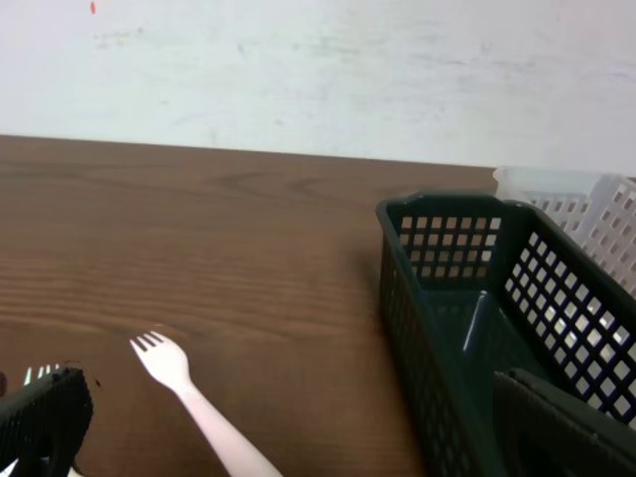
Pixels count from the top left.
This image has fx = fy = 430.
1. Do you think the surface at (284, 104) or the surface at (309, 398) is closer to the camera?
The closer one is the surface at (309, 398).
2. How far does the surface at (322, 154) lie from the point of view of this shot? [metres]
0.605 m from the camera.
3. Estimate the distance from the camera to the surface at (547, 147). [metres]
Somewhere near 0.633 m.
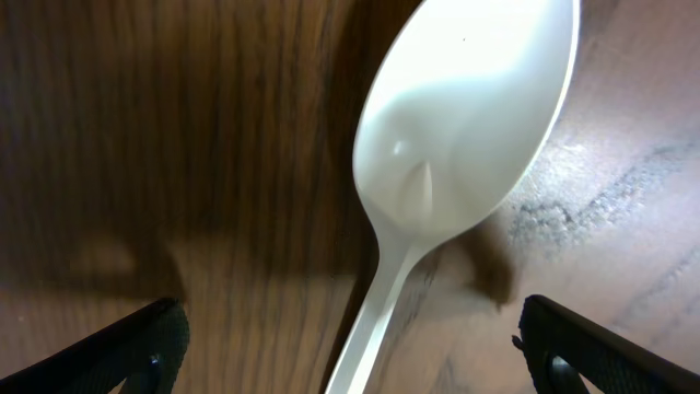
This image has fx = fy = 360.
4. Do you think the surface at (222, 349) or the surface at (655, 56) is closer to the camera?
The closer one is the surface at (655, 56).
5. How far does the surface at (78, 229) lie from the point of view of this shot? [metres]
0.093 m from the camera.
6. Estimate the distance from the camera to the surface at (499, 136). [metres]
Somewhere near 0.077 m.
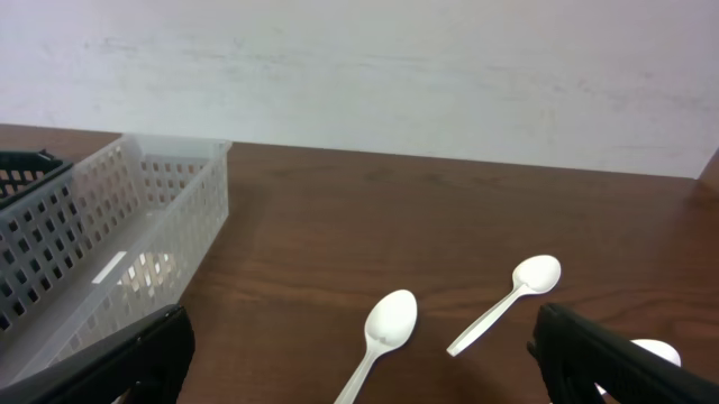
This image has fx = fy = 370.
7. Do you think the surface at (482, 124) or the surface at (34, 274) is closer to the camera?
The closer one is the surface at (34, 274).
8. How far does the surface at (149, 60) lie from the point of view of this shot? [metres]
0.551 m from the camera.
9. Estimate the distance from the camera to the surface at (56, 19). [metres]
Somewhere near 0.528 m.
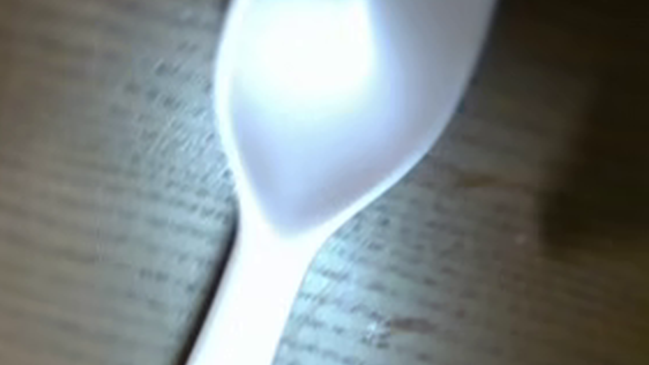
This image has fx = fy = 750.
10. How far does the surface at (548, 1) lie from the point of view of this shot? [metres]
0.110 m from the camera.
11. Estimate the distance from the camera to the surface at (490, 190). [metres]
Somewhere near 0.124 m.
